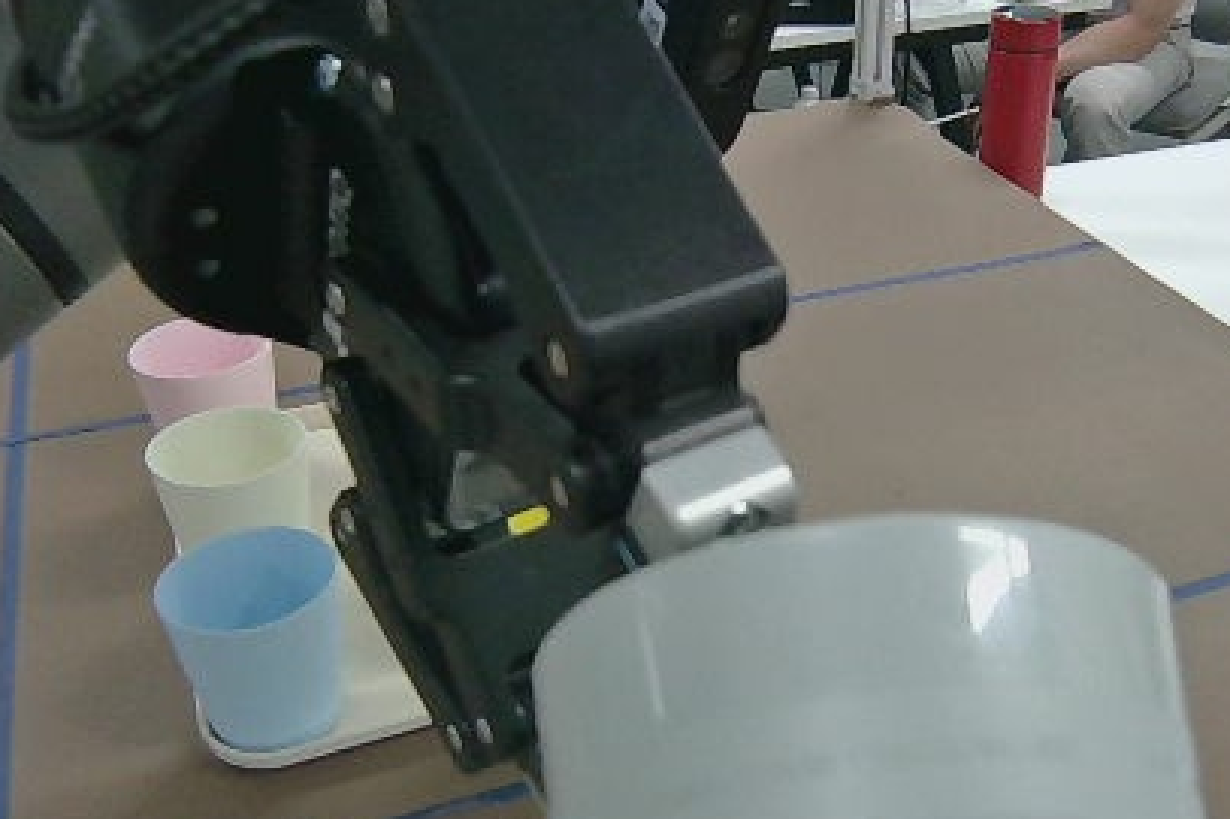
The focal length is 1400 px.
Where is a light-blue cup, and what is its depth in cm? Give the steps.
Location: (249, 608)
Opposite edges: (242, 534), (258, 751)
Size in pixels = sqrt((258 - 242)^2 + (751 - 534)^2) = 218 px
True size ≈ 9.8 cm
Depth = focal length * true size / size in pixels = 1400 * 9.8 / 218 = 62.9 cm
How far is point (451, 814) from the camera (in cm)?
61.0
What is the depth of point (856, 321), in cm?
101.9
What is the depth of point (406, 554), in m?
0.287
